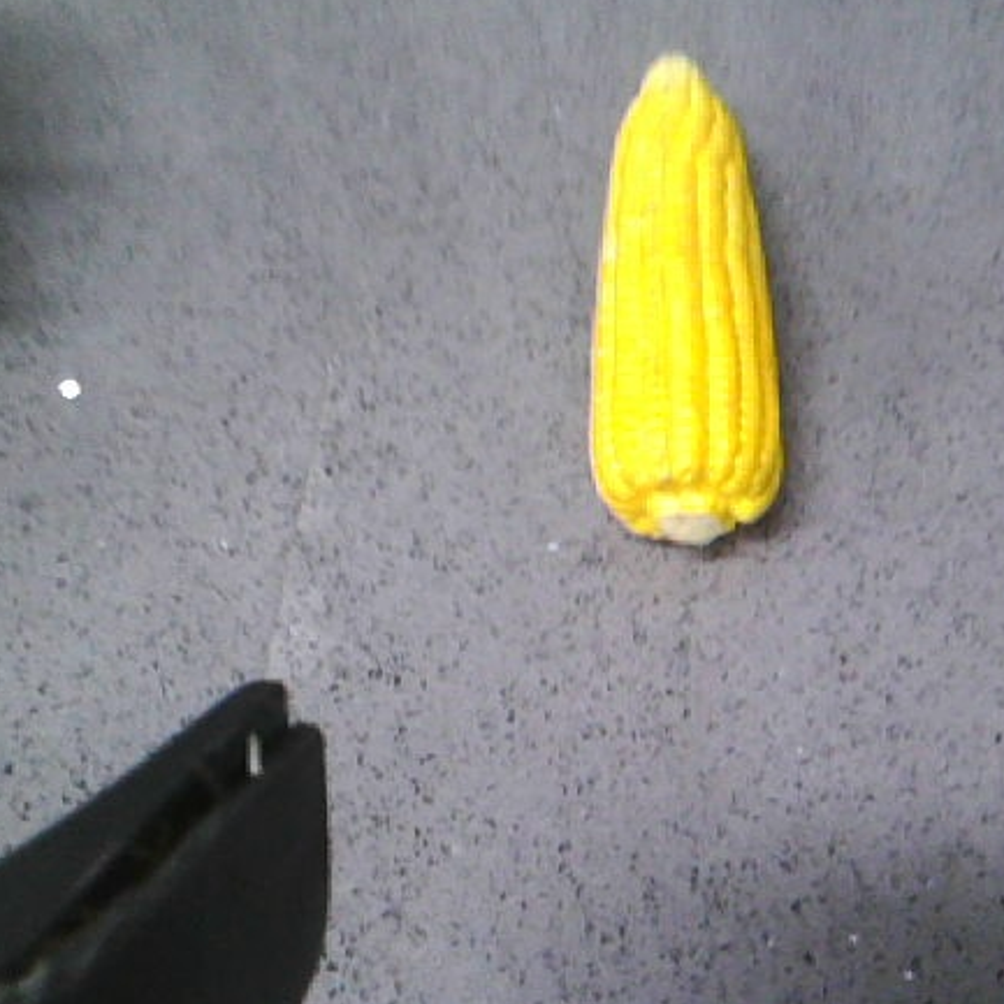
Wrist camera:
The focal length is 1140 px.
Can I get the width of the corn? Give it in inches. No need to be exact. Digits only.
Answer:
2
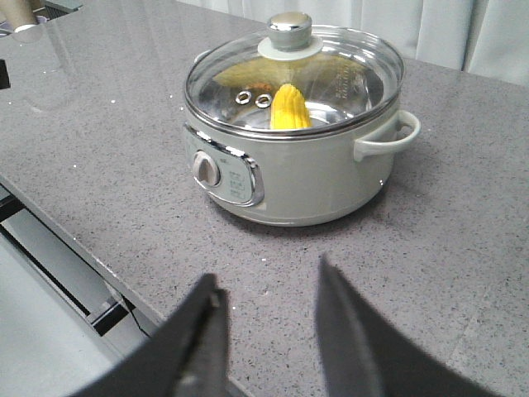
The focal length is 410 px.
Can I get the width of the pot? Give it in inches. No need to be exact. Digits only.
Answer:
9
